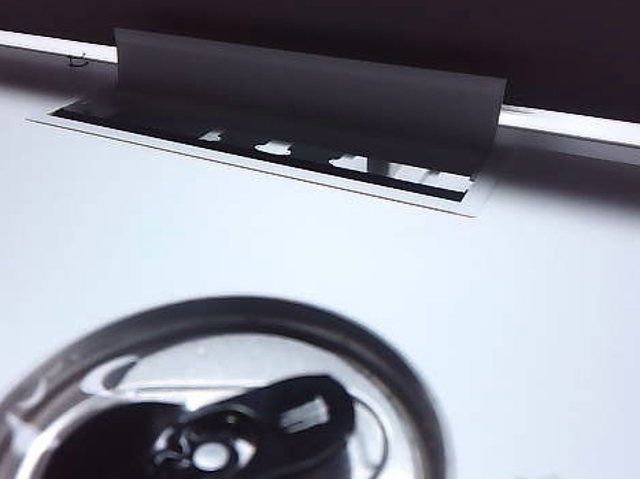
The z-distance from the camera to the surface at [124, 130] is 518 mm.
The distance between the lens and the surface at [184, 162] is 470 mm.
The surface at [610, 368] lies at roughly 277 mm from the camera.
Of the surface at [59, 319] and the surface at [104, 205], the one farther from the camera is the surface at [104, 205].
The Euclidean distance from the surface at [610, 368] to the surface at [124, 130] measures 406 mm.
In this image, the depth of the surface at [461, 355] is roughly 287 mm.
